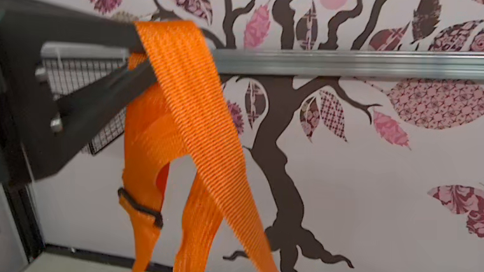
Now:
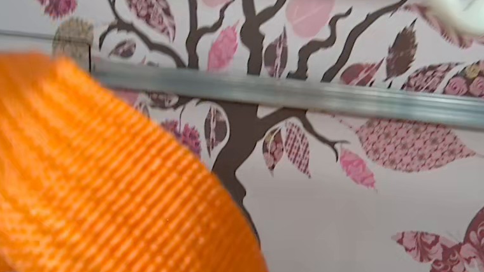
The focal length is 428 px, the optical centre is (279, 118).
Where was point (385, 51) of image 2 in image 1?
[410, 15]
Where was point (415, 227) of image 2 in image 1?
[450, 181]
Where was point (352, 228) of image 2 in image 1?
[389, 186]
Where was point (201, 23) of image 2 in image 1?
[235, 5]
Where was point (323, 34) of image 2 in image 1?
[350, 4]
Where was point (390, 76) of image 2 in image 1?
[417, 39]
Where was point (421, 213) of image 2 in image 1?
[455, 167]
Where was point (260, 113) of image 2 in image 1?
[296, 84]
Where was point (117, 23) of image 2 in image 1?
[159, 12]
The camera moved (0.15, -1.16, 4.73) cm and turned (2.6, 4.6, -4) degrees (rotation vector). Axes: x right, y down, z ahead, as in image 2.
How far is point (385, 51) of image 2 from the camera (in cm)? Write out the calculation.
Same point in image 1: (410, 15)
Lens distortion: small, but non-square pixels can throw off triangulation
Depth ≈ 57.1 cm
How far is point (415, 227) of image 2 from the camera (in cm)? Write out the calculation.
Same point in image 1: (450, 181)
Lens distortion: small, but non-square pixels can throw off triangulation
Depth ≈ 65.0 cm
